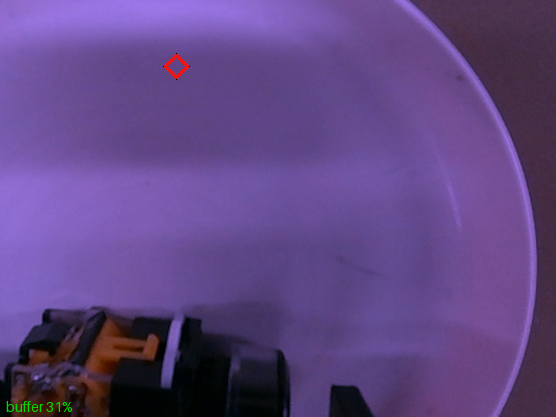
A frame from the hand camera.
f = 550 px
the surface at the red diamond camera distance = 13.1 cm.
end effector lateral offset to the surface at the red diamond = Right 0.3 cm.
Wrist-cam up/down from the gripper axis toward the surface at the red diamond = Up.
